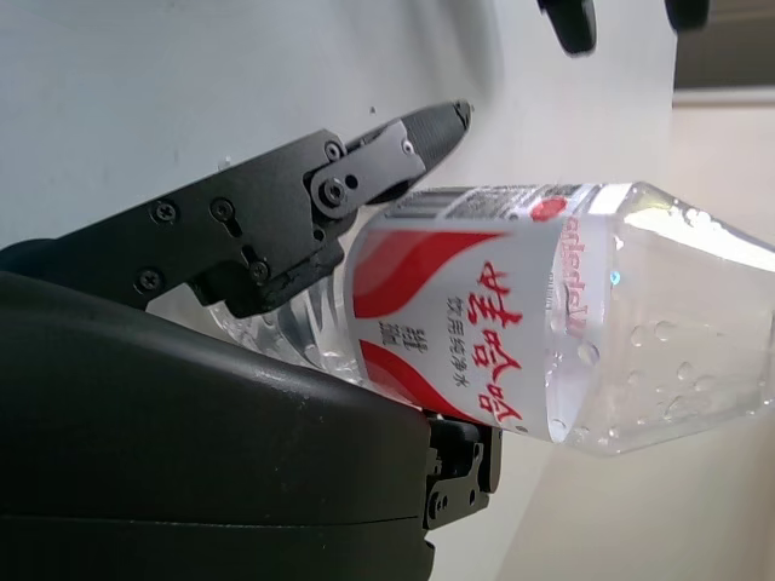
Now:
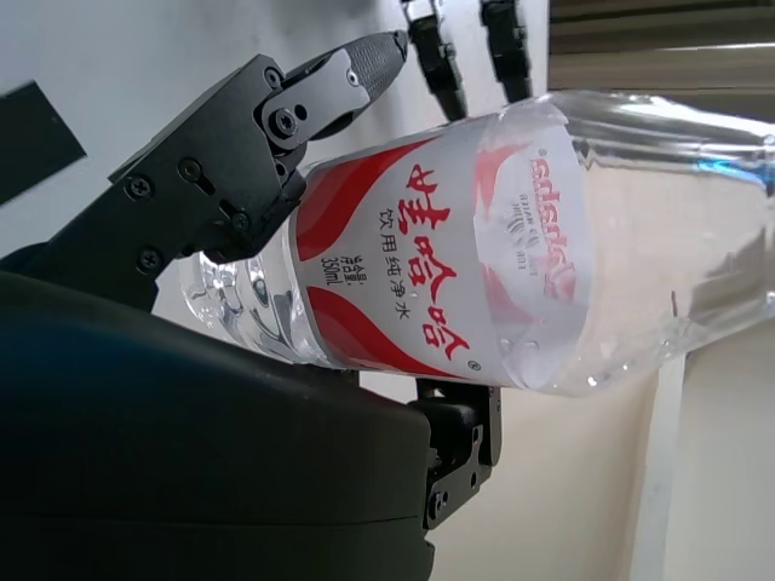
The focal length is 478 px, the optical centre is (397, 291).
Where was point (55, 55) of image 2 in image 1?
out of view
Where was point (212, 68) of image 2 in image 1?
[173, 21]
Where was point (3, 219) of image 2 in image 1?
out of view
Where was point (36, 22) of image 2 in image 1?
out of view
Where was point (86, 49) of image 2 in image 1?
out of view
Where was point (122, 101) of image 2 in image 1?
out of view
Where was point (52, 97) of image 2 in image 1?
out of view
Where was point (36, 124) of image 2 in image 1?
out of view
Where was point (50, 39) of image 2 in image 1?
out of view
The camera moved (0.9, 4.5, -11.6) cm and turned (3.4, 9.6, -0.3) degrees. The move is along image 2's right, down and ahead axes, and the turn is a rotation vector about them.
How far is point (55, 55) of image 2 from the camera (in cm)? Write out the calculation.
In image 1: out of view, so can't triangulate
Depth ≈ 18.2 cm
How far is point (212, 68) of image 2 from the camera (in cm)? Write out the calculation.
In image 1: (173, 21)
Lens distortion: small
Without the rotation = (173, 21) rotated by (-3.4, -9.6, 0.3) degrees = (77, 32)
Shift in x = 77 − 212 = -135 px
Pixels from centre = 77 − 397 = -320 px
Depth = (focal length × move right − pixels from centre × move ahead) ÷ shift = (478 × 0.9 − (-320) × (-11.6)) ÷ (-135) = (430.2 − 3712) ÷ (-135) = -3281.8 ÷ (-135) = 24.3 cm
